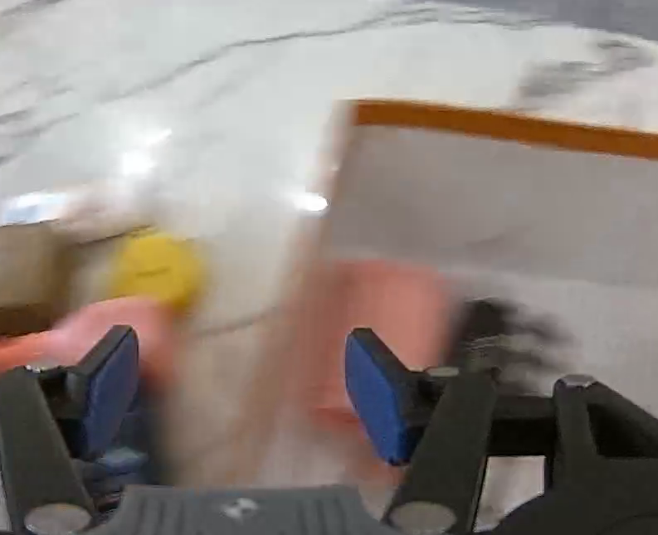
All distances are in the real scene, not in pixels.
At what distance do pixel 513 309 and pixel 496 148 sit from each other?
0.283ft

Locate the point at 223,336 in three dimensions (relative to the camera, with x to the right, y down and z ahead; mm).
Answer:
(-56, 38, 334)

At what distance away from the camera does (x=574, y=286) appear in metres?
0.33

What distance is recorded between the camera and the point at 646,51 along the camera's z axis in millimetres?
448

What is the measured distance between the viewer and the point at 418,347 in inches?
10.54

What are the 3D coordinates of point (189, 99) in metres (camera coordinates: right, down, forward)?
(-0.104, -0.125, 0.448)

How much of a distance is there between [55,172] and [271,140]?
159 millimetres

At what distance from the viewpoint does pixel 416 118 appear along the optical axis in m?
0.26

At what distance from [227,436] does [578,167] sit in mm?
210

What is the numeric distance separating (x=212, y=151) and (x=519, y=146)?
0.742 feet

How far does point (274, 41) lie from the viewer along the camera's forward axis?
1.574ft

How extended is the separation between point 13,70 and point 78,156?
0.516ft

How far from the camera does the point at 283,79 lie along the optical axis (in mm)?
453

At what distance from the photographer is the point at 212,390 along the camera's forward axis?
31.7 cm

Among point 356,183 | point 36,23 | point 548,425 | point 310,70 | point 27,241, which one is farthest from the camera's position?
point 36,23

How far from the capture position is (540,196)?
0.927ft

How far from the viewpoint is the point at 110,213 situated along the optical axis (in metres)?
0.36

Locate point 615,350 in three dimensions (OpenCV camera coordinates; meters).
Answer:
(0.154, 0.047, 0.308)

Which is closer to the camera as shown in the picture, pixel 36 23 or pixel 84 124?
pixel 84 124

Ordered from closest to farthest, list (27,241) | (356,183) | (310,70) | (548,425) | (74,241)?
(548,425)
(356,183)
(27,241)
(74,241)
(310,70)

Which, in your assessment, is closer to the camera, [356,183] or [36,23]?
[356,183]

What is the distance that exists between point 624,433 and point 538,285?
26.2 cm

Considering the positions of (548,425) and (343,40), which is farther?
(343,40)
